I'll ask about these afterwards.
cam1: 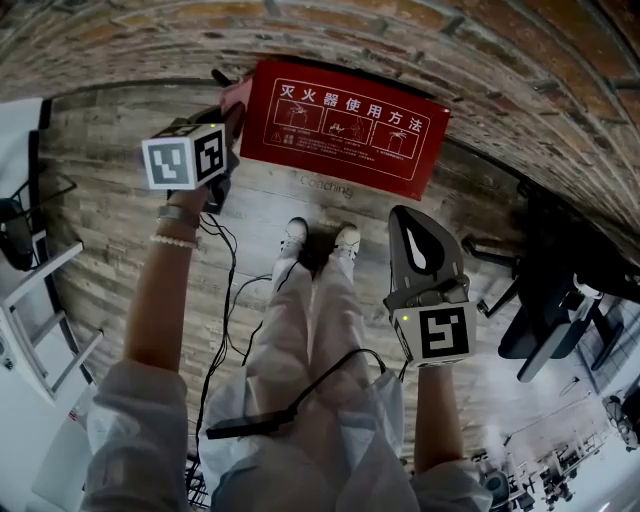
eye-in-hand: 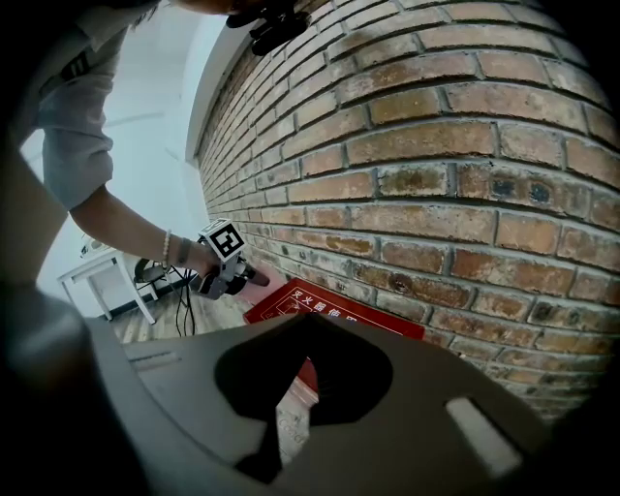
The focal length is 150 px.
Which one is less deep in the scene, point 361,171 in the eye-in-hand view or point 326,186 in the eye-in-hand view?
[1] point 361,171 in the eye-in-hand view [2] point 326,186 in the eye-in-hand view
1

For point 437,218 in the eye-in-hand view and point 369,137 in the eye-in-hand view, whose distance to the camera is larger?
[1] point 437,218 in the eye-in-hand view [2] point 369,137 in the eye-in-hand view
2

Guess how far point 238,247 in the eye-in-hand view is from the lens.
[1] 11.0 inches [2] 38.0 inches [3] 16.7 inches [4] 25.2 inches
1

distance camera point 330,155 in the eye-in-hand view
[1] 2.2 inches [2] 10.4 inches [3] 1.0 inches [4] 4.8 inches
2

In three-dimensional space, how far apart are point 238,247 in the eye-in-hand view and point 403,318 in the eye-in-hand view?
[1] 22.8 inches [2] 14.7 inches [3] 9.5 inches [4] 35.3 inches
2

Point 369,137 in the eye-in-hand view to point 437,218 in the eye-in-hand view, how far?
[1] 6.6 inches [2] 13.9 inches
1

